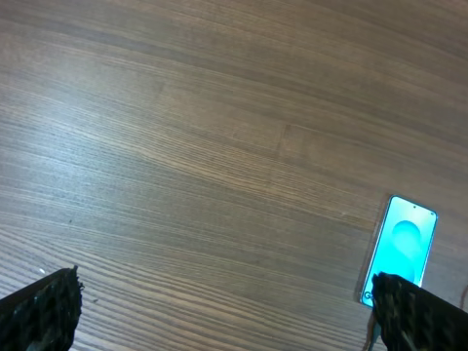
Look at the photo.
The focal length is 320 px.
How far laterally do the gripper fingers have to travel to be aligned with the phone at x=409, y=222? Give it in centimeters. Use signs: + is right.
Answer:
23.1
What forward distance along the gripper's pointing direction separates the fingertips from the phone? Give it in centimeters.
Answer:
27.3
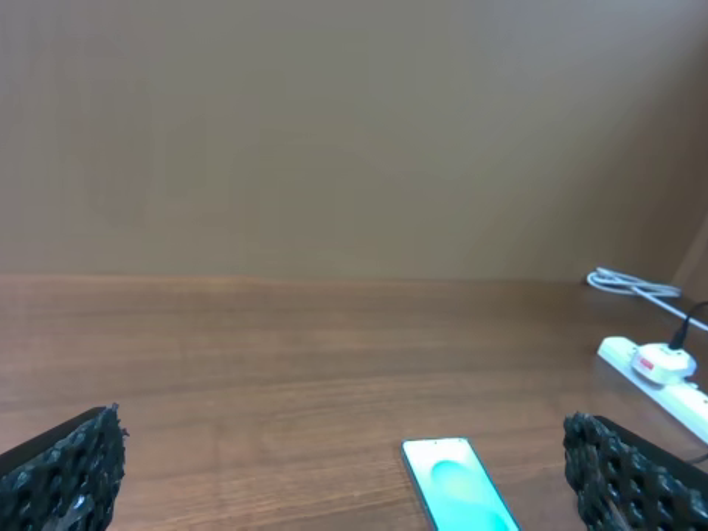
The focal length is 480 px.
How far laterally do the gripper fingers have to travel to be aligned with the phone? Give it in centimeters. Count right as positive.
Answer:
9.1
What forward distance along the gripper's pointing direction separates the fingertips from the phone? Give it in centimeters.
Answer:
19.0
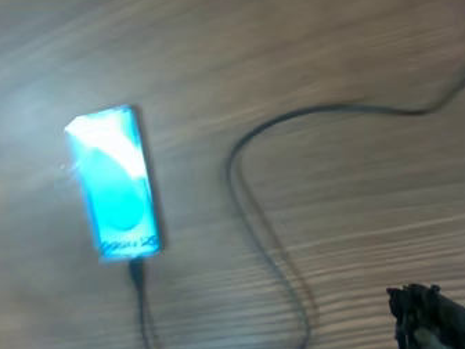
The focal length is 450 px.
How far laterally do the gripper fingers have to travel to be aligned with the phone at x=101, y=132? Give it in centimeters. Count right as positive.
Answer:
-8.3
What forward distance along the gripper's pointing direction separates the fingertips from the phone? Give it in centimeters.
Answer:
34.1
